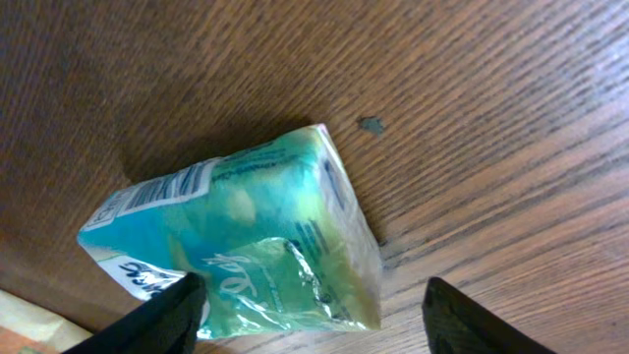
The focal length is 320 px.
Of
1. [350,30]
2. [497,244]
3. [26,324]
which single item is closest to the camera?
[350,30]

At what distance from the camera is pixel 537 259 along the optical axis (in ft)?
0.318

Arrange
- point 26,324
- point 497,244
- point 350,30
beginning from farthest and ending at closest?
point 26,324
point 497,244
point 350,30

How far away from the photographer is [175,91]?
87 mm

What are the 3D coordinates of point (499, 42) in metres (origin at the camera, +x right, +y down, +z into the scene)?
(0.041, -0.029, 0.068)

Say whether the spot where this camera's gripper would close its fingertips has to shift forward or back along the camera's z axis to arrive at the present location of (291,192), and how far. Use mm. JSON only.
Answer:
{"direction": "back", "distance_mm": 22}

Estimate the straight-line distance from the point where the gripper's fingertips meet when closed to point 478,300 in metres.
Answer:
0.061

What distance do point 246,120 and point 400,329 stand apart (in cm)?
10.0

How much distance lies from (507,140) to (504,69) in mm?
18

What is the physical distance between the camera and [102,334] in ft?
0.197

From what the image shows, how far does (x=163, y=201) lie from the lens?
0.085m

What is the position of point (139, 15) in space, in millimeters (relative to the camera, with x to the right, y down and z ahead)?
(-42, -40, 78)

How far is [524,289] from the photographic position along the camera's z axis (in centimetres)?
10.4

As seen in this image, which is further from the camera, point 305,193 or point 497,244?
point 497,244

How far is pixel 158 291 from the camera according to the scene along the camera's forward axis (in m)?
0.097

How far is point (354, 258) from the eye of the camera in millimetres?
83

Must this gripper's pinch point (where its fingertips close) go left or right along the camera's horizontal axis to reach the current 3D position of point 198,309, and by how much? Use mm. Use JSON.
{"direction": "left", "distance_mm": 33}

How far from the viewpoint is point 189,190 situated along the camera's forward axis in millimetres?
83

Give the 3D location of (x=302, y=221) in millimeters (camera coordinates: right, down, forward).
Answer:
(-2, 11, 75)

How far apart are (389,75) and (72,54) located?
0.085 m

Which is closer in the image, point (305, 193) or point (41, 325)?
point (305, 193)

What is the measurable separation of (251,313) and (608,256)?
10.5cm

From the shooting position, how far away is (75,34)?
0.083 meters

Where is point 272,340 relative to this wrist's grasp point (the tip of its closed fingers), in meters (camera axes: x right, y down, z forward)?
(-0.018, 0.040, 0.050)

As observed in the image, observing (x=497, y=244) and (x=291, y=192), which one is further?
(x=497, y=244)

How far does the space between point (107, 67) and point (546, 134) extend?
0.115 m

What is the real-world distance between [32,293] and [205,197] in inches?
5.91
